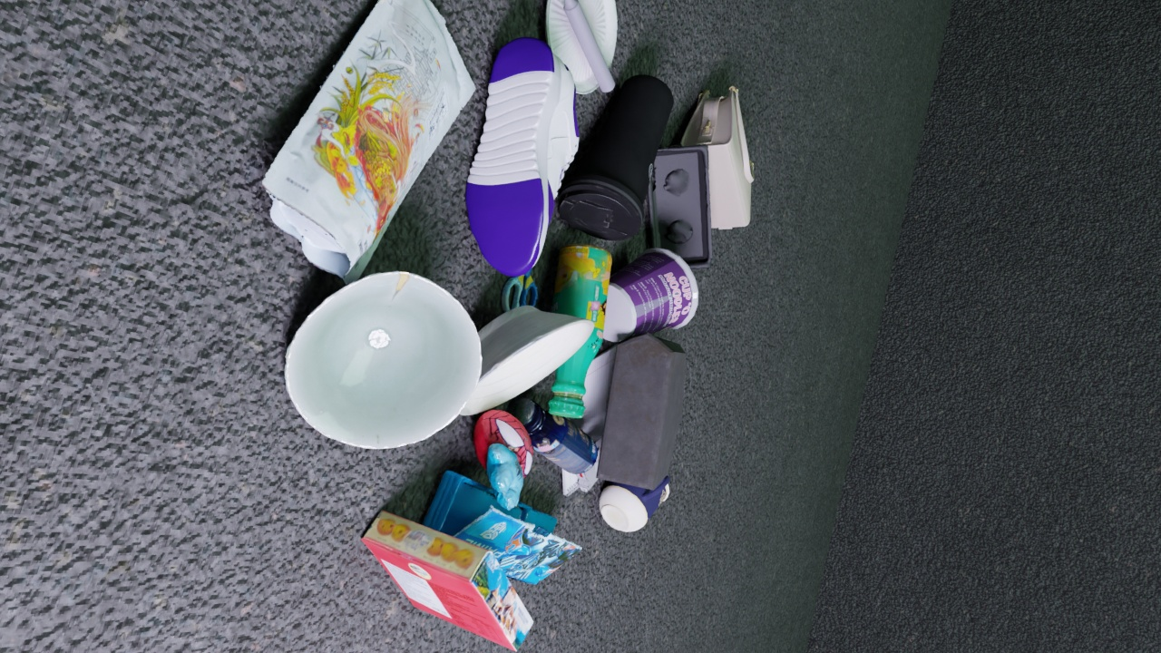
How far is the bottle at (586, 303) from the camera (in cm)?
102.6
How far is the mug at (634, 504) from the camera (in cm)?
125.6
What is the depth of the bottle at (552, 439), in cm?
106.0
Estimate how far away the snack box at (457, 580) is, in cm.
85.0
